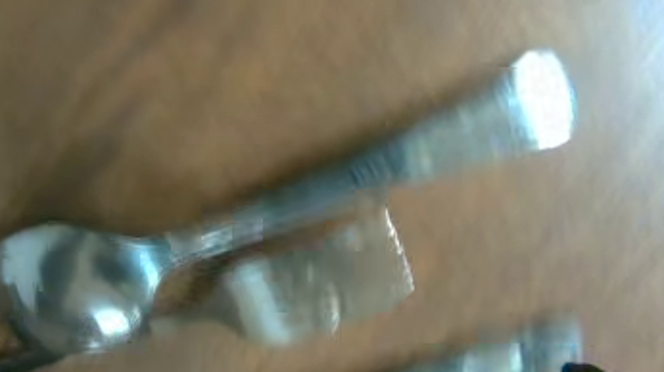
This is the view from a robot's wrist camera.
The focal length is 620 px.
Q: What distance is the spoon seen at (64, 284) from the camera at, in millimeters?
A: 191 mm
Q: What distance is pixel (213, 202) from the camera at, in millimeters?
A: 185 mm
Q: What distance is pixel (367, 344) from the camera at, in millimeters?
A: 198 mm
